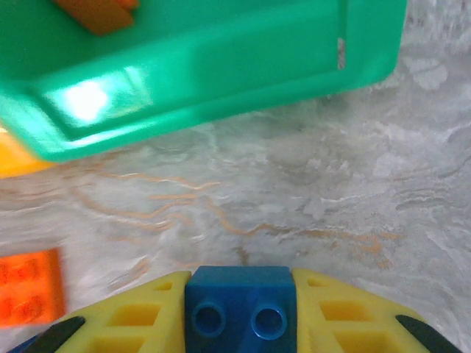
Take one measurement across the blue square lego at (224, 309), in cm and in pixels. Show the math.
True size ≈ 2.6 cm
Edges: (185, 309), (296, 309)
Apparent size = 296 - 185 = 111 px
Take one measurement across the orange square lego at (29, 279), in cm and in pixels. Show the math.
True size ≈ 3.0 cm
Edges: (27, 254), (33, 323)
Apparent size = √((33 - 27)² + (323 - 254)²) = 69 px
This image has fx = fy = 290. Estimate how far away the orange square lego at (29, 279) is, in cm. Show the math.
Depth = focal length · true size / apparent size = 290 · 3.0 / 69 = 12.6 cm
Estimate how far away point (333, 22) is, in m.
0.076
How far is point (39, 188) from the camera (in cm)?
13.9
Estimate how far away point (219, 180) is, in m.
0.123
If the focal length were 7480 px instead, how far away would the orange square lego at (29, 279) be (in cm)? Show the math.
Depth = focal length · true size / apparent size = 7480 · 3.0 / 69 = 325.2 cm
